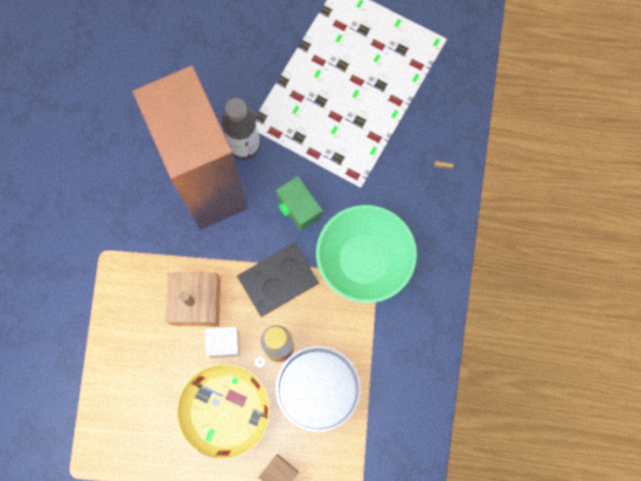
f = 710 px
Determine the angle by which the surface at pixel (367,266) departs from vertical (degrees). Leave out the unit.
90
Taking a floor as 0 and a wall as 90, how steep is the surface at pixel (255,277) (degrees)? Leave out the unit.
4
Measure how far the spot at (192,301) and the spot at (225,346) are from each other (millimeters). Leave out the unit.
83
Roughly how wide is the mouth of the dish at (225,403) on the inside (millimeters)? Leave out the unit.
137
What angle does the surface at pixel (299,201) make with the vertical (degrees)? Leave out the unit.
90
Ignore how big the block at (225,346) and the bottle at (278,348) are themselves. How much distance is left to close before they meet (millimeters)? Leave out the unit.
37
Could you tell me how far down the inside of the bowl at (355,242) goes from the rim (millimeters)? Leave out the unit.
40
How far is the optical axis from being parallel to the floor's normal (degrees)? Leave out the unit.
14
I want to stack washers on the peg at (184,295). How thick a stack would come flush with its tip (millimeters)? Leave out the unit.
53
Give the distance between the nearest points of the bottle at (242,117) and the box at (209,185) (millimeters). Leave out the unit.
13
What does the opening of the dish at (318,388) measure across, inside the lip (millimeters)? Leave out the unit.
119
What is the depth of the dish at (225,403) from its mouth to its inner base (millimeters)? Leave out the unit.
34
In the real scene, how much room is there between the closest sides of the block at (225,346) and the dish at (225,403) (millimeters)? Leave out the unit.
13
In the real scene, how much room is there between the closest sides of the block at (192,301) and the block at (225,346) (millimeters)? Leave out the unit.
11
